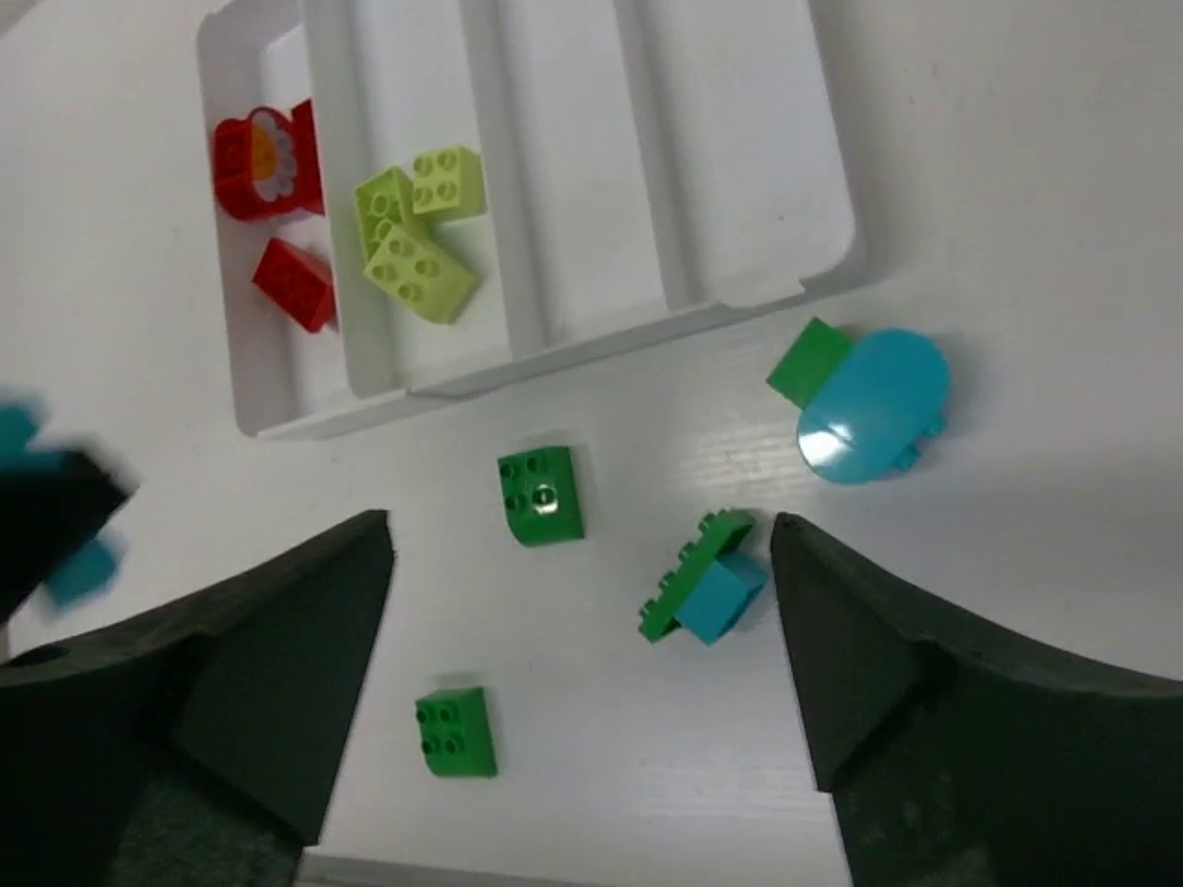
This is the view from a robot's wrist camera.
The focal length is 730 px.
Given a maximum jaw aperture of 2 inches, is the green brick at pixel (x=808, y=357) narrow enough to be grasped between the jaws? Answer in JSON.
Answer:
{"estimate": true}
Looking through the camera, how would the small cyan brick at pixel (x=719, y=601) have to move, left/right, up/down and forward/back, to end up at the green brick at pixel (x=808, y=357)? I need it in inches. No need to be exact. Count right and up and forward as positive. Answer in JSON.
Answer:
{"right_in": 1, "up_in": 4, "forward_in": -1}
